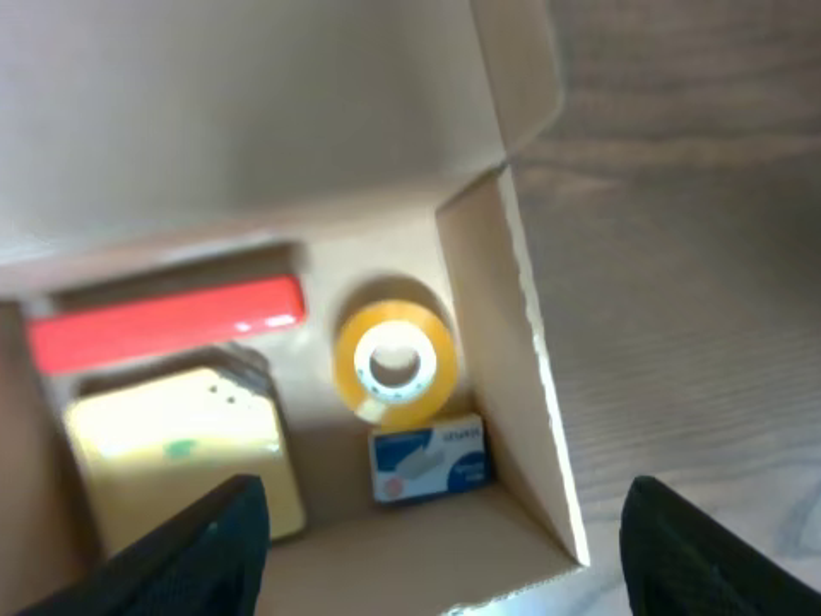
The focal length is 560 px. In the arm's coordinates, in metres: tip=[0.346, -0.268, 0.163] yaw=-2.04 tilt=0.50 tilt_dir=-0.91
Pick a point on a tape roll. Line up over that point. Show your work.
Tape roll: at (392, 324)
Spot straight below the gripper: (359, 381)
Offset right in the picture ≈ 0.014 m
Offset up in the picture ≈ 0.025 m
Picture right, in the arm's axes = (cos(yaw), sin(yaw)) = (cos(-2.04), sin(-2.04)) = (-0.452, -0.892)
Picture up, in the arm's axes = (-sin(yaw), cos(yaw)) = (0.892, -0.452)
Move = offset right × picture right + offset up × picture up = 0.014 × (-0.452, -0.892) + 0.025 × (0.892, -0.452) = (0.016, -0.024) m
Target = tip + move = (0.346, -0.268) + (0.016, -0.024) = (0.362, -0.292) m
Distance to move = √(0.016² + (-0.024)²) = 0.029 m
Lined up before moving (within 0.02 m)? 0.029 ≥ 0.02, so no
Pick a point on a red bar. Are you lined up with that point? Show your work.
Red bar: at (81, 341)
Spot straight below the gripper: (359, 381)
Offset right in the picture ≈ -0.107 m
Offset up in the picture ≈ 0.020 m
Picture right, in the arm's axes = (cos(yaw), sin(yaw)) = (cos(-2.04), sin(-2.04)) = (-0.452, -0.892)
Picture up, in the arm's axes = (-sin(yaw), cos(yaw)) = (0.892, -0.452)
Move = offset right × picture right + offset up × picture up = -0.107 × (-0.452, -0.892) + 0.020 × (0.892, -0.452) = (0.066, 0.086) m
Target = tip + move = (0.346, -0.268) + (0.066, 0.086) = (0.412, -0.182) m
Distance to move = √(0.066² + 0.086²) = 0.108 m
Lined up (within 0.02 m)? 0.108 ≥ 0.02, so no
